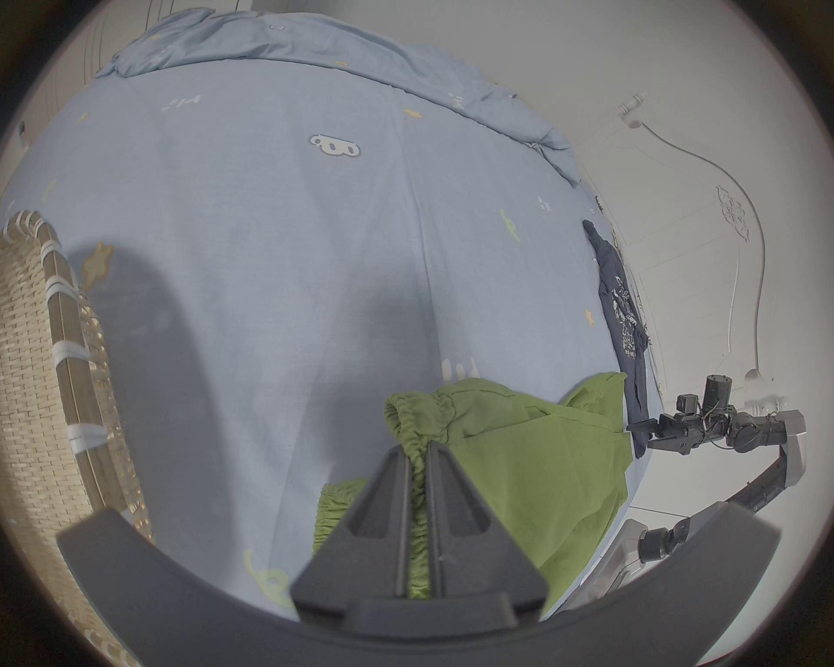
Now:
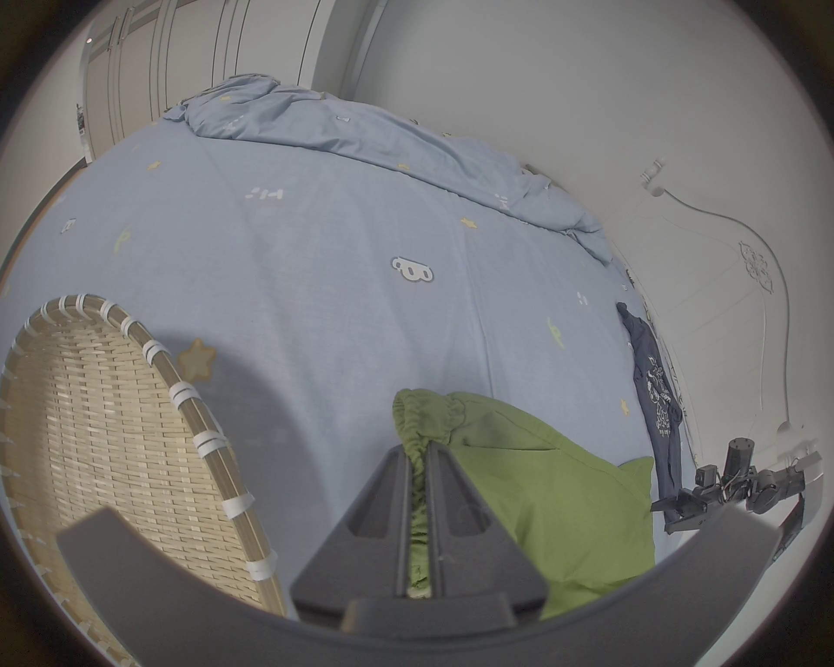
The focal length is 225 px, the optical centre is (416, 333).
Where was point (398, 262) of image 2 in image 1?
[317, 139]
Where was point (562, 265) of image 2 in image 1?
[523, 170]
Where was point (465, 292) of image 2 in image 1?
[399, 169]
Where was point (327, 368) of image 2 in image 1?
[218, 240]
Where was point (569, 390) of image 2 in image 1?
[526, 283]
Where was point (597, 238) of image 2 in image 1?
[565, 157]
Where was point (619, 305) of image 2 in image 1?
[585, 222]
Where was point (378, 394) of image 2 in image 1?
[276, 263]
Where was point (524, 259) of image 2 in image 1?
[477, 153]
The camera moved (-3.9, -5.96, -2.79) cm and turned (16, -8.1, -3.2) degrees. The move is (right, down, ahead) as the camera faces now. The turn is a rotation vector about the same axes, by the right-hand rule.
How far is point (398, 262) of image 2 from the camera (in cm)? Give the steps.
Match in image 1: (317, 139)
Lens distortion: too large to triangulate
Estimated depth ≈ 25.4 cm
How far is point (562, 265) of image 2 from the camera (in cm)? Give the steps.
Match in image 1: (523, 170)
Lens distortion: too large to triangulate
Estimated depth ≈ 46.1 cm
